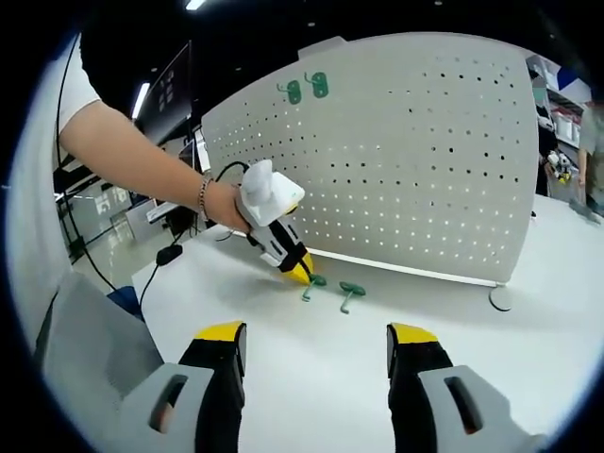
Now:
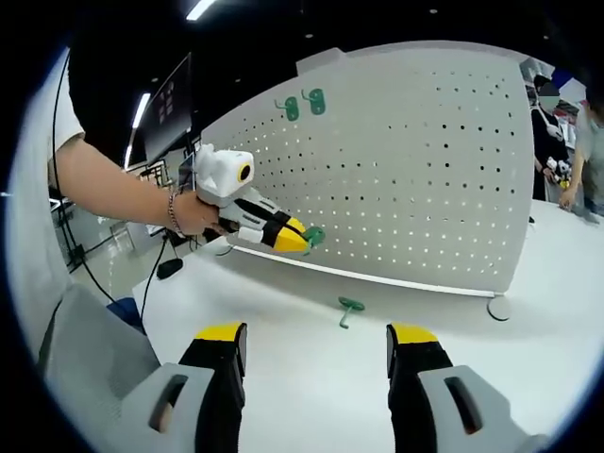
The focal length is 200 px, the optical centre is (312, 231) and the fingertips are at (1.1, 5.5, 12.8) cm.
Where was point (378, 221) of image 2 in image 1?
[381, 205]
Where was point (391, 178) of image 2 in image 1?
[394, 162]
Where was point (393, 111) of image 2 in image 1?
[397, 95]
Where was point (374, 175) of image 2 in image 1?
[377, 158]
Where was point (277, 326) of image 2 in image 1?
[278, 312]
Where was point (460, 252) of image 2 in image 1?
[462, 239]
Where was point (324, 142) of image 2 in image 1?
[326, 125]
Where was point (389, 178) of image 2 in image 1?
[392, 162]
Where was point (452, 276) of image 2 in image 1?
[454, 263]
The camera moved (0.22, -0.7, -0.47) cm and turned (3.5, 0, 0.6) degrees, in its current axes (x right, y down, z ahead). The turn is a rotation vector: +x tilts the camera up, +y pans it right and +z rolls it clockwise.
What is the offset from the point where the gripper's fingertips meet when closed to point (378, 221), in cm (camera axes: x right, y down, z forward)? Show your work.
In image 1: (381, 205)
Lens distortion: small
With the camera's turn undone = (381, 205) rotated by (-3.5, 0, -0.6) degrees = (380, 217)
Disparity in y = 217 - 221 = -4 px, too small to triangulate
Depth by eye ~ 29.9 cm
Right of the camera ~ 10.3 cm
Down from the camera ~ -1.7 cm
Offset = (right, down, depth) - fingertips = (10.3, -1.7, 29.9) - (1.1, 5.5, 12.8) = (9.2, -7.2, 17.1) cm
Would the fingertips close on that exact spot? no
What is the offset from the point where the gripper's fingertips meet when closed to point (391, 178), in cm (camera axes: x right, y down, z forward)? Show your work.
In image 1: (394, 162)
Lens distortion: small
With the camera's turn undone = (394, 162) rotated by (-3.5, 0, -0.6) degrees = (392, 175)
Disparity in y = 175 - 178 = -3 px, too small to triangulate
Depth by eye ~ 26.2 cm
Right of the camera ~ 11.1 cm
Down from the camera ~ -7.6 cm
Offset = (right, down, depth) - fingertips = (11.1, -7.6, 26.2) - (1.1, 5.5, 12.8) = (10.0, -13.1, 13.4) cm
Would the fingertips close on that exact spot? no
